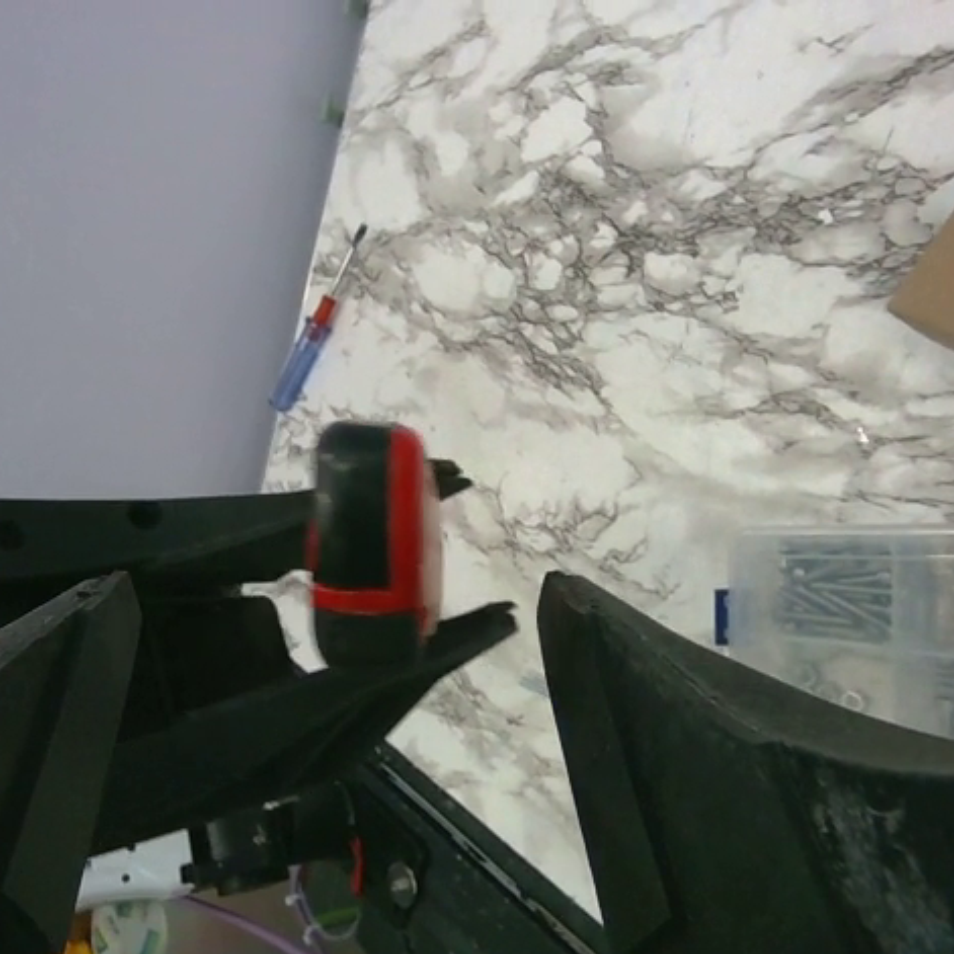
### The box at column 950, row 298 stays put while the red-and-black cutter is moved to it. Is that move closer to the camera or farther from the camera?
farther

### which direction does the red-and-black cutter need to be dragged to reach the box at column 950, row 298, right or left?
right

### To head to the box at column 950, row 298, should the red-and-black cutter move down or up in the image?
up

